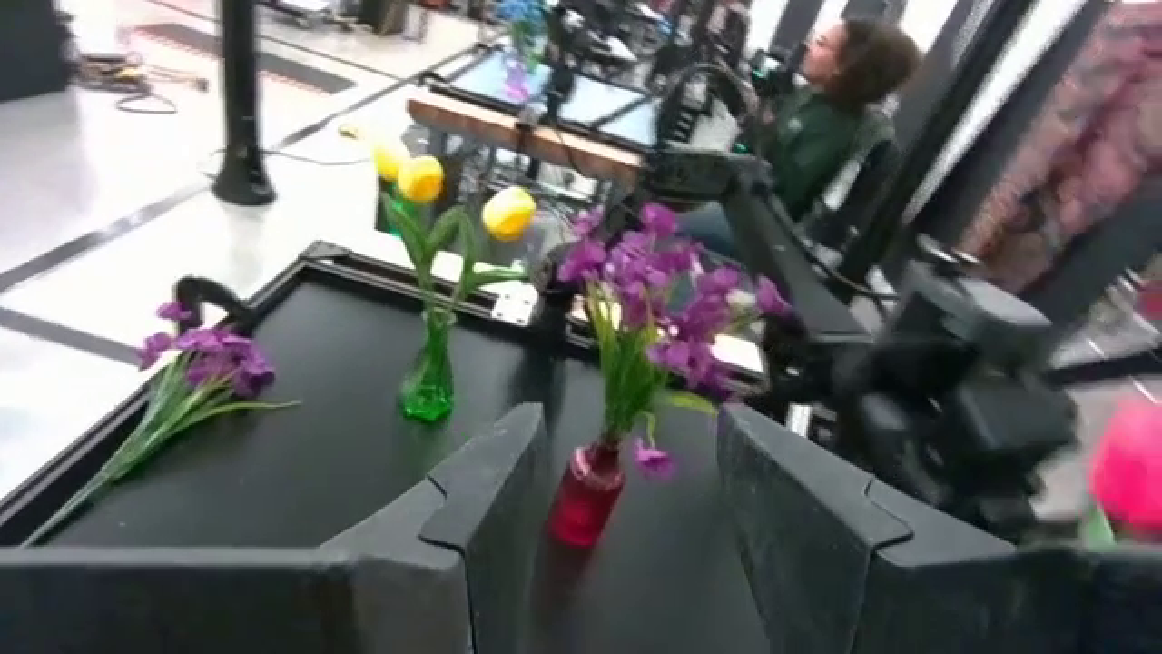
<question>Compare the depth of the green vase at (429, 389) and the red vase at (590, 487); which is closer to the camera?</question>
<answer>Weighing the green vase at (429, 389) against the red vase at (590, 487) for camera distance, the nearer is the red vase.</answer>
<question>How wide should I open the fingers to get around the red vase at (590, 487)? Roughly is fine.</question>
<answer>The estimated width of the red vase at (590, 487) is 6 centimetres.</answer>
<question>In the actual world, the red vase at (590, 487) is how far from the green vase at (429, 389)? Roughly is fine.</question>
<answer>Measured in 3D, the distance from the red vase at (590, 487) to the green vase at (429, 389) is 24 centimetres.</answer>
